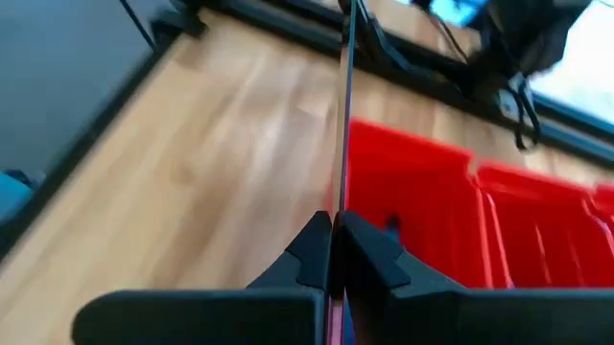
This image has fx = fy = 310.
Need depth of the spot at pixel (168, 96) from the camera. 306 mm
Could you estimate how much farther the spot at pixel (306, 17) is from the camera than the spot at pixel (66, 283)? 175 mm
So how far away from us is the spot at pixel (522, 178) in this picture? 244 mm
